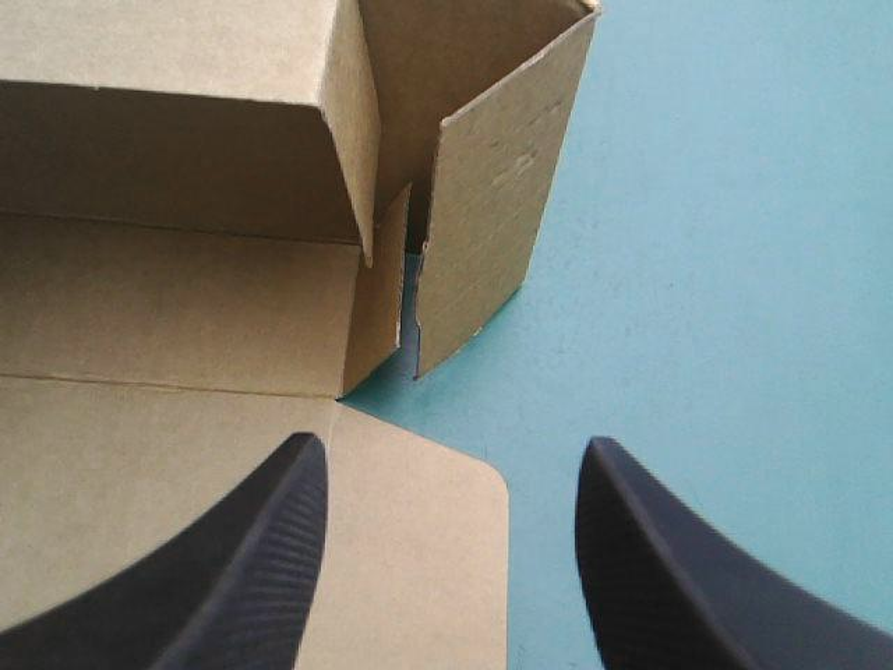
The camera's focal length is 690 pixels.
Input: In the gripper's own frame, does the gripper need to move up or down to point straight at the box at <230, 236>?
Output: Down.
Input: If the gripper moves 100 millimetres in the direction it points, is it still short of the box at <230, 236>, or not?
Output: Yes.
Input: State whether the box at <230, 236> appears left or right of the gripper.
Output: Left.
